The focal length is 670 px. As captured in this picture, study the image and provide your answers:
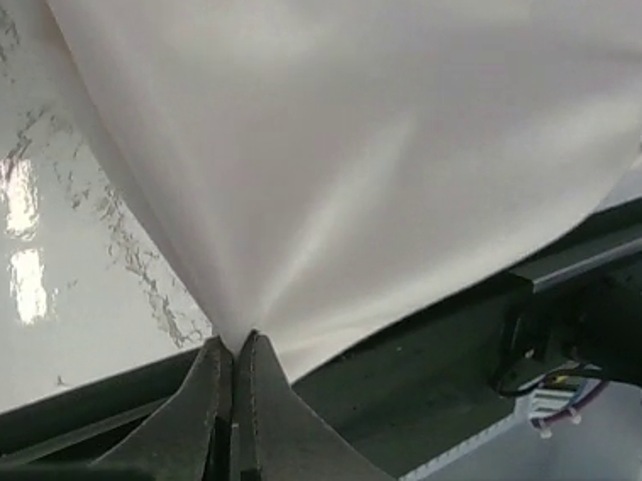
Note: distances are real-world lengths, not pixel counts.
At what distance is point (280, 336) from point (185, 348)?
0.142 m

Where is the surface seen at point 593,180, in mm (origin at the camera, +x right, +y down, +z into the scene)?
(108, -24, 280)

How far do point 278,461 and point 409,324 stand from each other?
0.323 m

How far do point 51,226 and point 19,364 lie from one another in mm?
55

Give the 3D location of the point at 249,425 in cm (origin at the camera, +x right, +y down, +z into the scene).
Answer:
(-1.0, 2.6, 9.2)

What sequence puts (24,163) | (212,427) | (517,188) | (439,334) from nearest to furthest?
1. (212,427)
2. (24,163)
3. (517,188)
4. (439,334)

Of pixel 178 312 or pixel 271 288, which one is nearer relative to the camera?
pixel 271 288

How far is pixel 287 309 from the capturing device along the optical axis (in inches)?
6.37

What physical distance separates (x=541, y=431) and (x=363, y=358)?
0.860ft

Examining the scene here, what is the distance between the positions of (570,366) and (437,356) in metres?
0.157

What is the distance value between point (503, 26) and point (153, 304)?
0.600 feet

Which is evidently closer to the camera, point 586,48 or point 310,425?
point 310,425

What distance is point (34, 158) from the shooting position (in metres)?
0.216

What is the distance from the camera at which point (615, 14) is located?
0.298 meters

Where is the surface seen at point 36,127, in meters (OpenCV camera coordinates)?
(-0.094, -0.037, 0.213)

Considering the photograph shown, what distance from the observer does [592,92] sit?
287mm

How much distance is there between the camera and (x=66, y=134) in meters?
0.220

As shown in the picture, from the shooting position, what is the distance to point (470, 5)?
0.905 ft

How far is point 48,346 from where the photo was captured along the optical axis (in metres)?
0.241

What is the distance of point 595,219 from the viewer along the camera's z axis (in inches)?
20.14

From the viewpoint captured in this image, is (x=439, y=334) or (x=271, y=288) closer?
(x=271, y=288)

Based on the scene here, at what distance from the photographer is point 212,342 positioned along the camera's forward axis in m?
0.138

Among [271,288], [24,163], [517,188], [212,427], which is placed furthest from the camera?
[517,188]
